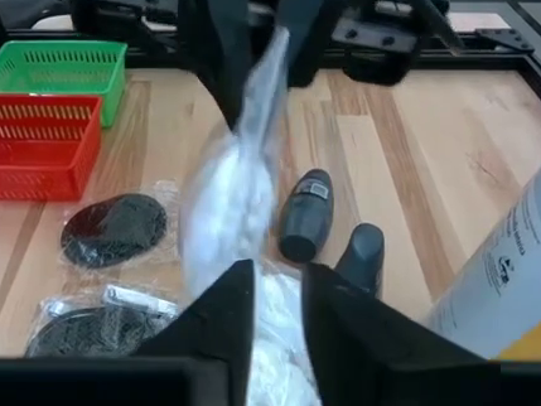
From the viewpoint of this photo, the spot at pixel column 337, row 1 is 7.3 inches away.
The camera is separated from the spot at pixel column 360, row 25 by 8.2 inches.
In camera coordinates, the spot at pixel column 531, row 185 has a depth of 7.2 inches.
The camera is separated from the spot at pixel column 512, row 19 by 110.2 inches.
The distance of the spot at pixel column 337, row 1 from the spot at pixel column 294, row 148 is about 11.2 inches.
